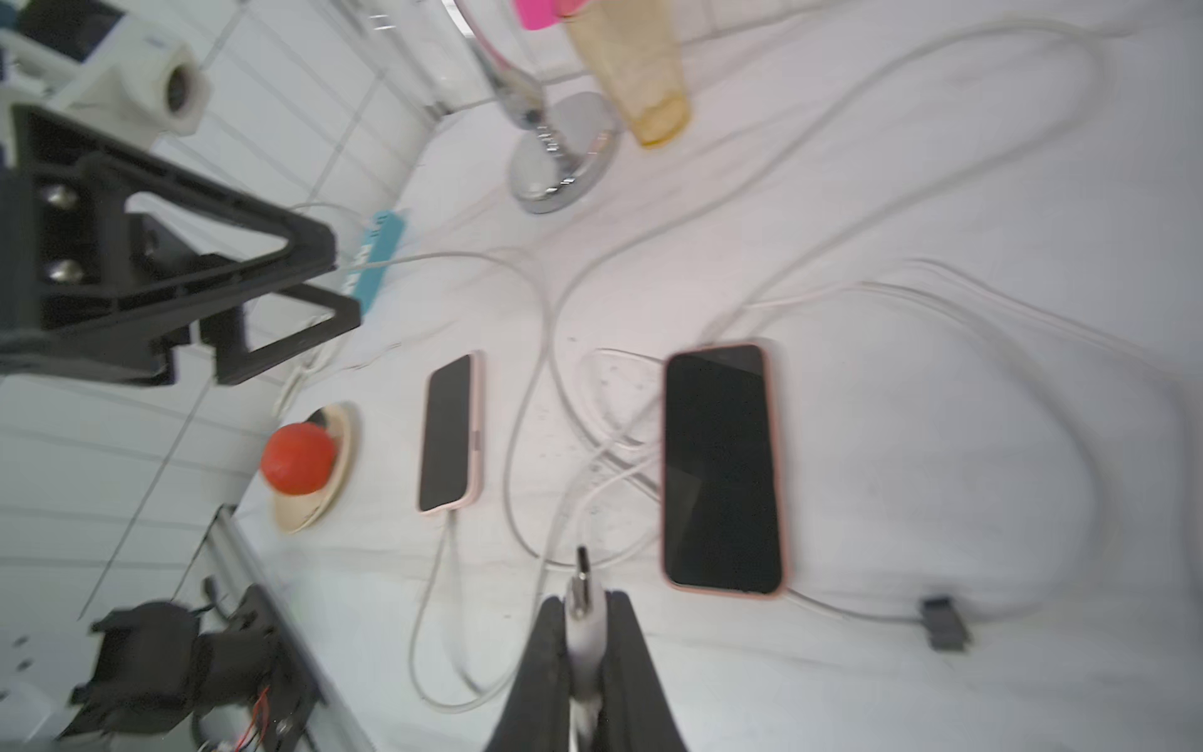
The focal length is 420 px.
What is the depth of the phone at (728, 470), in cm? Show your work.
Real size ~ 7.2 cm
Opposite edges: (663, 470), (777, 470)
Size in the image = 777 - 663 = 114 px
Depth = focal length * real size / size in the image = 420 * 7.2 / 114 = 26.5 cm
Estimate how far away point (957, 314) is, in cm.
24.8
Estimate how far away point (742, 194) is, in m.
0.362
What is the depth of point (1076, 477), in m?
0.200
